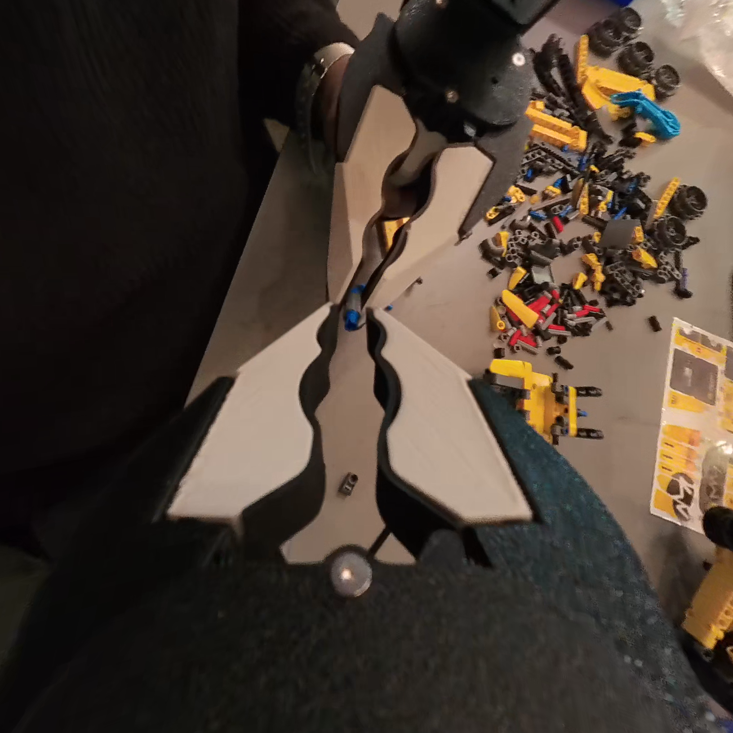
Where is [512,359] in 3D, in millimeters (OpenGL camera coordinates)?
(125, 8, -316)

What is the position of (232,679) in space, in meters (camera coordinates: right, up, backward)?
(-0.016, -0.036, -0.045)

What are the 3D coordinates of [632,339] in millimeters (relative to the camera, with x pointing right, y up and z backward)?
(254, 29, -352)

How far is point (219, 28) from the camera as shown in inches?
7.34

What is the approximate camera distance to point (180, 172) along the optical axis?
0.198m

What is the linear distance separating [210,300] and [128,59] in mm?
141

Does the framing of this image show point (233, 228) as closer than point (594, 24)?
Yes

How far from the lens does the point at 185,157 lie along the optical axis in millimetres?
197

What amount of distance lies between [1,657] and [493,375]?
0.419 meters

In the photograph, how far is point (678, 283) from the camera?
1.221 feet

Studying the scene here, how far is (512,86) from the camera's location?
16.4 cm

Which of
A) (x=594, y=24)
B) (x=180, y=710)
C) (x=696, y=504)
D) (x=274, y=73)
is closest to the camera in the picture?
(x=180, y=710)

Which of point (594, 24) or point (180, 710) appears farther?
point (594, 24)

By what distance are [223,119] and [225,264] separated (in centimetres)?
9.4

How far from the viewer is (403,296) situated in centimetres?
29.8

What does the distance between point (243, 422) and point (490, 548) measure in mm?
55

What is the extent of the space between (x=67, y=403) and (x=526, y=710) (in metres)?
0.249

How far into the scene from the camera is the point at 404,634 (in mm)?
49

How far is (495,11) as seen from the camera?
160mm

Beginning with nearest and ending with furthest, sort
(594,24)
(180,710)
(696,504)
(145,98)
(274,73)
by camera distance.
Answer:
(180,710) → (145,98) → (274,73) → (696,504) → (594,24)

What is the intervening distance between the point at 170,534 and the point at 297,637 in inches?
1.13

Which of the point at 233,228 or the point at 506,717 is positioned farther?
the point at 233,228

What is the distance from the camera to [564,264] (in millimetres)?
343
